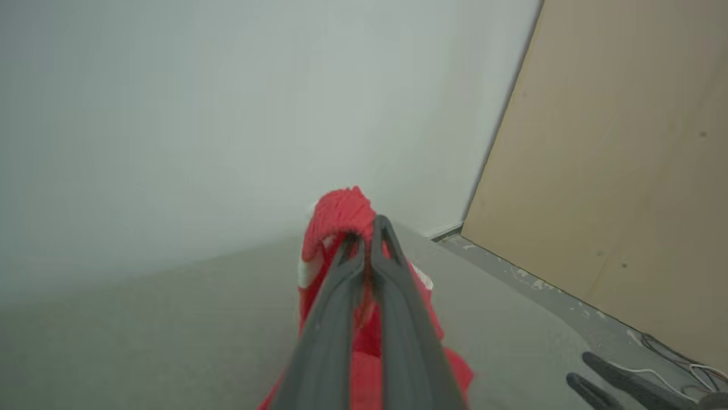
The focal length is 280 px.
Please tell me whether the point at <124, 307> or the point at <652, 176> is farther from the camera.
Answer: the point at <652, 176>
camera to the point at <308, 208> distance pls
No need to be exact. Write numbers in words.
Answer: twenty-seven inches
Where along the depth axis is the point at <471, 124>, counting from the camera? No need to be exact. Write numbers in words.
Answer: forty-two inches
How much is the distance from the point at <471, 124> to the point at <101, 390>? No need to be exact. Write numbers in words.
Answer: forty-seven inches
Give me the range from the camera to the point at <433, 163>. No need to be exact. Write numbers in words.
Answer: thirty-nine inches
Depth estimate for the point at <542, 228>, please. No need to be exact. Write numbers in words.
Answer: forty-seven inches
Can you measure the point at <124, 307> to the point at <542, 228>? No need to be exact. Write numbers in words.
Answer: fifty-four inches
